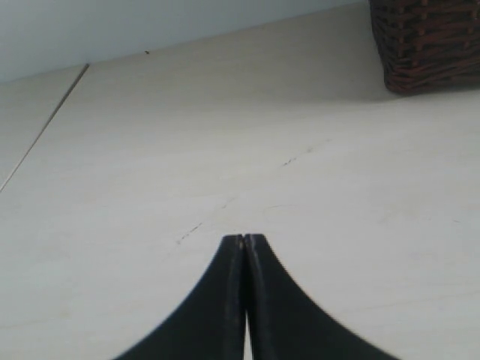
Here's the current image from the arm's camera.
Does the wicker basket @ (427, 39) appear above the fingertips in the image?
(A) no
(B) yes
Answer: B
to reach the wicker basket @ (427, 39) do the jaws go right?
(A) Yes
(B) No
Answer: A
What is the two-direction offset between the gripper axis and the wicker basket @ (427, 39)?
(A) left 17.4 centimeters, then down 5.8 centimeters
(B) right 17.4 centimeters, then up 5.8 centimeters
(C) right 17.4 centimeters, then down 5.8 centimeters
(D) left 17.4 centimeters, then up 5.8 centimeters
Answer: B
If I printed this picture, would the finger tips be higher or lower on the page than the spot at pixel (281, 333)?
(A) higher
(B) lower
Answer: A
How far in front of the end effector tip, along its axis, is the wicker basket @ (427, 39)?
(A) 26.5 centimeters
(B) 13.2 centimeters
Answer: A
